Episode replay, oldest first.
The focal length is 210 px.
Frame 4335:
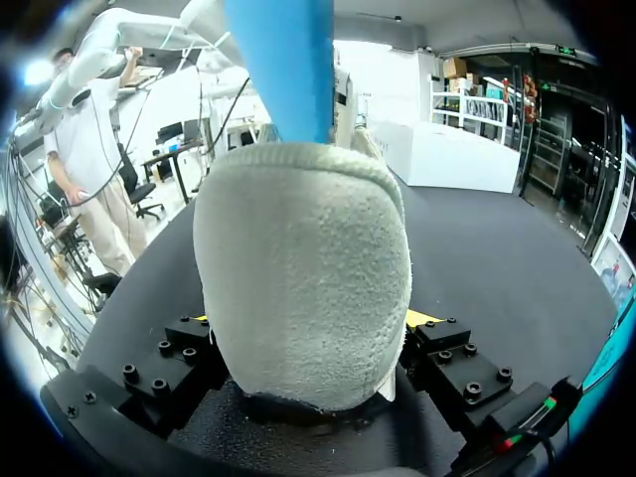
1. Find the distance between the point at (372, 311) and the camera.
54 mm
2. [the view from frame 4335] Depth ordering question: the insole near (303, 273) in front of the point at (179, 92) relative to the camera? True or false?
true
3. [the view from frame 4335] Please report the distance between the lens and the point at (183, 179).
2036 mm
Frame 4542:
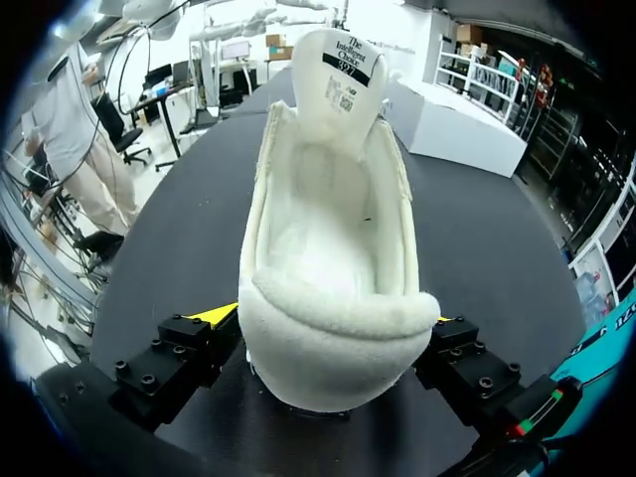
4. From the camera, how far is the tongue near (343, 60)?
90 mm
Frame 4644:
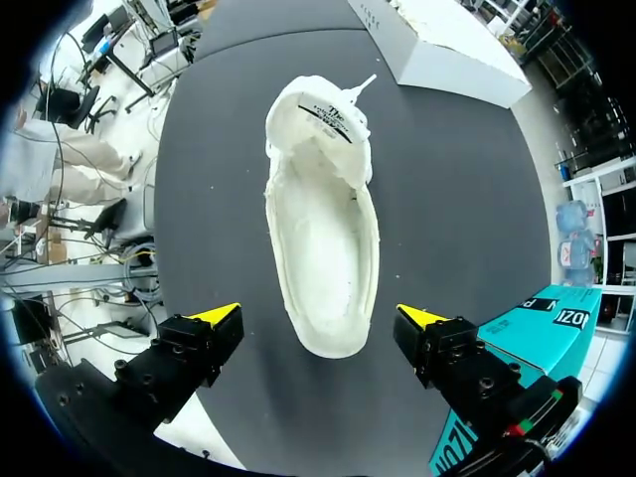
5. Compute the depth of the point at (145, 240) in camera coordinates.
767 mm
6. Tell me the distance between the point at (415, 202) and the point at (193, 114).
355 mm
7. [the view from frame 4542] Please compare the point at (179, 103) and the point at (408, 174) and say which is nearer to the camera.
the point at (408, 174)
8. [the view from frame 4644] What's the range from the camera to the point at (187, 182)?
242 mm
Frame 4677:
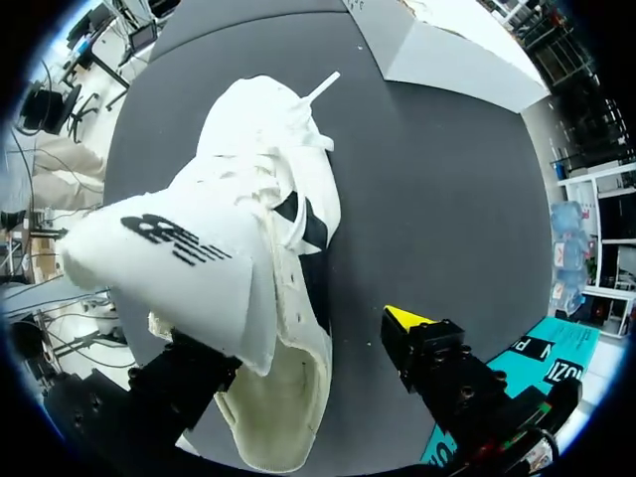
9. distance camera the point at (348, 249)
182 mm
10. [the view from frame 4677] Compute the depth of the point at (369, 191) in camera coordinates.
185 mm
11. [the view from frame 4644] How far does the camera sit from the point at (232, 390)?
221 mm
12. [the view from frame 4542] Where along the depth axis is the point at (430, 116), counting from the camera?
256 mm
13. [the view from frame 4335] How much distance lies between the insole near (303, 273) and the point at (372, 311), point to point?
22 mm
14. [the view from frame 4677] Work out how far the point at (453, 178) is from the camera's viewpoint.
190 mm
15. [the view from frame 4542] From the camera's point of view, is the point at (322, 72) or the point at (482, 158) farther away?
the point at (482, 158)
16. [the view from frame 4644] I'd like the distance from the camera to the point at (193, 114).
252 mm
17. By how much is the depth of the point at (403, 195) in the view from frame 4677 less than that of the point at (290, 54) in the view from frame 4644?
72 mm
